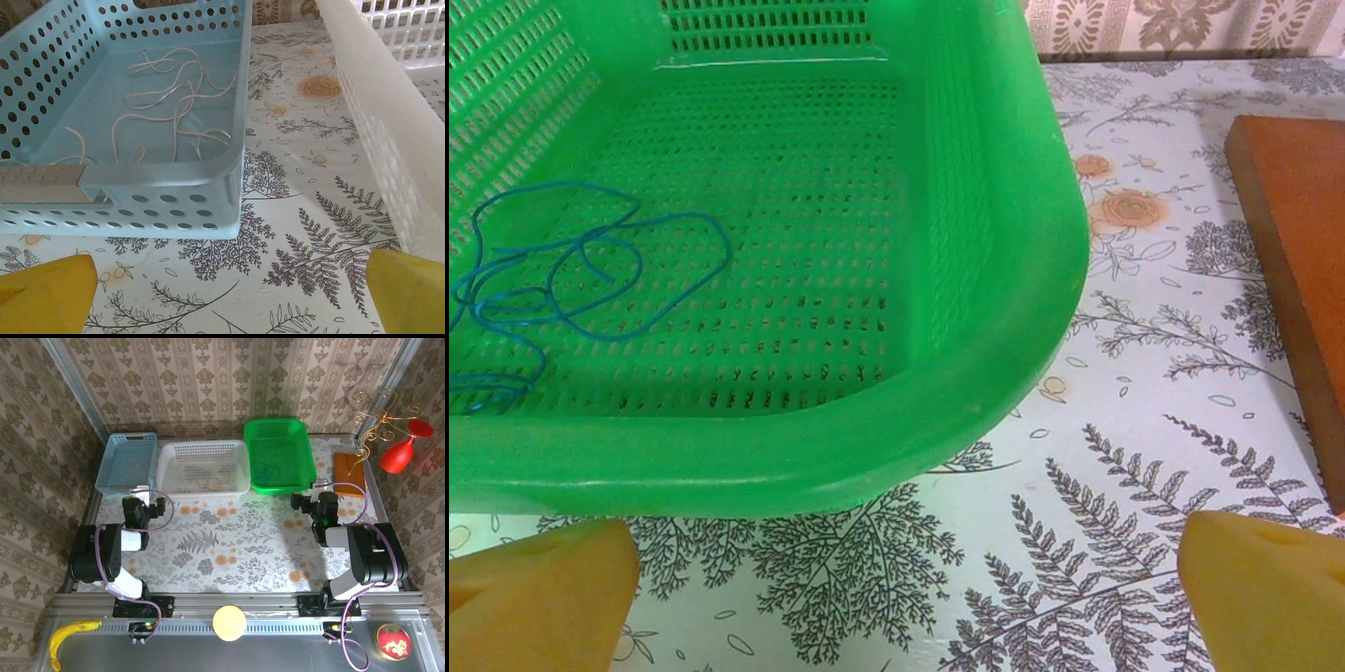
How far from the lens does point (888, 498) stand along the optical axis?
0.17 m

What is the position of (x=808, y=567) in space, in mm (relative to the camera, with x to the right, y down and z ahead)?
(-28, 69, 162)

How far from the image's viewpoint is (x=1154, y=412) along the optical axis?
191 millimetres

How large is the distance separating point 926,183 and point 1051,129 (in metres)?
0.14

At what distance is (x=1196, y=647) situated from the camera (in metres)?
0.14

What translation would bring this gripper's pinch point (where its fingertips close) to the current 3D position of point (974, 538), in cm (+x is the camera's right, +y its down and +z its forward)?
(2.1, 2.6, 7.3)

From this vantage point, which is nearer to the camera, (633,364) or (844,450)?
(844,450)

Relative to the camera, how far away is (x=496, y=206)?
10.19 inches

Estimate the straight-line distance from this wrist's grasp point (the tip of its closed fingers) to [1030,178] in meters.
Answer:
0.08

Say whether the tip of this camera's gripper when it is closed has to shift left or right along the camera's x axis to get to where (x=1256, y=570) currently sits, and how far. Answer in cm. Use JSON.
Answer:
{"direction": "right", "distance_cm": 4.8}

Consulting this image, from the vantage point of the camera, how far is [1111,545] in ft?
0.53

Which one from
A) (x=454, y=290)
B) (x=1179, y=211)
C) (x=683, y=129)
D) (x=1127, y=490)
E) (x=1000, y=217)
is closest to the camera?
(x=1000, y=217)

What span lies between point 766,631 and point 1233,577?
4.79 inches

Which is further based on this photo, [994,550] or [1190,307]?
[1190,307]

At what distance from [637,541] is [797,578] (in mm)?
53

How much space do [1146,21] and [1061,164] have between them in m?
0.35

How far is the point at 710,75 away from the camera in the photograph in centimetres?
35.8

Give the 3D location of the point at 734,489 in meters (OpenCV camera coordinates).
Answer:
(-0.024, 0.022, 0.079)

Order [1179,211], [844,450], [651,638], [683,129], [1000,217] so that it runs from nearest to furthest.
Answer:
1. [844,450]
2. [1000,217]
3. [651,638]
4. [1179,211]
5. [683,129]

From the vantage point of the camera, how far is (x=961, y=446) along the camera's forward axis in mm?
89

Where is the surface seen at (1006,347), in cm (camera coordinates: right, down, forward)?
(1.8, 0.2, 9.2)

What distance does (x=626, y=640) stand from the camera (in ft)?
0.50

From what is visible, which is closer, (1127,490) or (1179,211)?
(1127,490)

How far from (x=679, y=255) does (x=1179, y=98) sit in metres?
0.30

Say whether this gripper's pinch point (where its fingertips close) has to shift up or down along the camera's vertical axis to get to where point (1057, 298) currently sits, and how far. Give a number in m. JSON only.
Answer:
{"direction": "up", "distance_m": 0.043}

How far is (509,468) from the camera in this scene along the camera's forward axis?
8.1cm

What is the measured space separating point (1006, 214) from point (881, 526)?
0.10 meters
